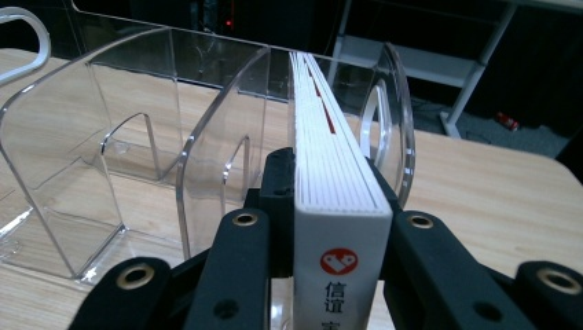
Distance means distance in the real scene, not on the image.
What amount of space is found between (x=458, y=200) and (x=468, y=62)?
1.545 meters

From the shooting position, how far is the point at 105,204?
196 mm

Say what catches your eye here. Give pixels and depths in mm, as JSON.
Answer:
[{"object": "rack", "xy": [136, 145], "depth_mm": 304}, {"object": "book", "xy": [336, 193], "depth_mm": 67}]

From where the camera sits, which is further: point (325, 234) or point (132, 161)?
point (132, 161)

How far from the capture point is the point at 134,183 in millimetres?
265

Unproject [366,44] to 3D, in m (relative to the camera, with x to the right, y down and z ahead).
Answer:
(0.391, -0.623, 1.546)

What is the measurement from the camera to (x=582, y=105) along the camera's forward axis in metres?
1.735

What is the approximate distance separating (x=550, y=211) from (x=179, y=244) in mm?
362

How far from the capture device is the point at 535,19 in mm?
1571

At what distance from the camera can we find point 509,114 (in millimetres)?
1875

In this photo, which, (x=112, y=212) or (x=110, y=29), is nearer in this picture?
(x=112, y=212)

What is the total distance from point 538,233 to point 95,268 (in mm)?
373

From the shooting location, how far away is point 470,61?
1.531 meters

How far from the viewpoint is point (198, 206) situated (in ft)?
0.448

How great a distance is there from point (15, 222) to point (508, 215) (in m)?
0.425

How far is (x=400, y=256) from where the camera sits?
0.222 feet

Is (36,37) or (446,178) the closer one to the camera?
(36,37)

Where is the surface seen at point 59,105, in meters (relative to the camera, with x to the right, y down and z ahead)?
(-0.114, -0.029, 0.146)
